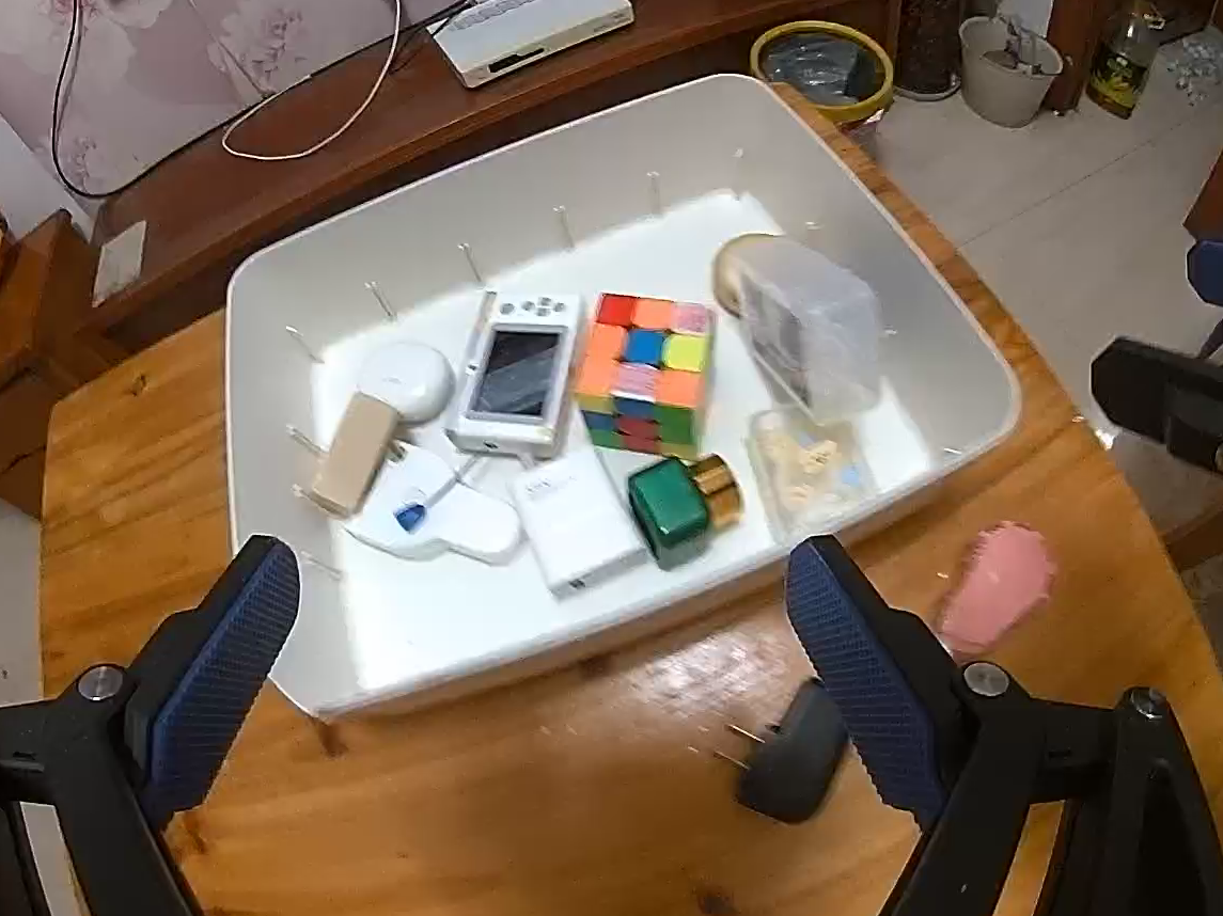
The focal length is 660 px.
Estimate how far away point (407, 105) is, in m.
1.03
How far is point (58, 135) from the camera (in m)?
1.03
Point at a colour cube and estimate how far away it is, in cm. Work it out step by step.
Position in the image: (643, 350)
Edges: (633, 450), (652, 297)
Size in the image = sqrt((652 - 633)**2 + (450 - 297)**2) = 154 px
Real size ~ 7.0 cm
Distance = focal length * real size / size in the image = 660 * 7.0 / 154 = 30.0 cm
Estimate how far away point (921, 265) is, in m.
0.23
